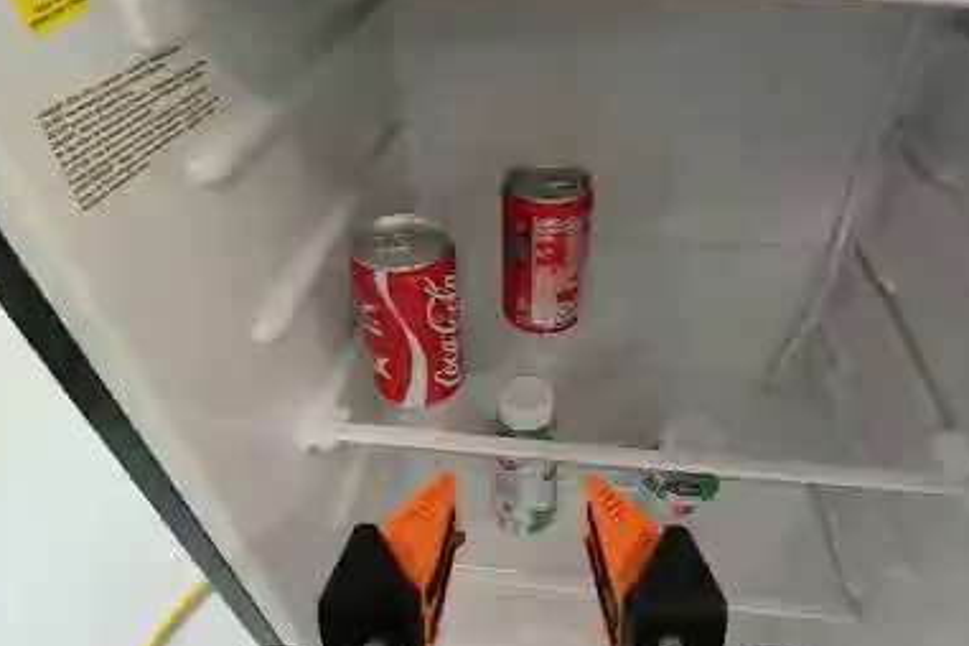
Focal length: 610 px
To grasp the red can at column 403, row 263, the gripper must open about 5 cm.
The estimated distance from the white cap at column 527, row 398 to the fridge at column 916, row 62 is 36 cm.
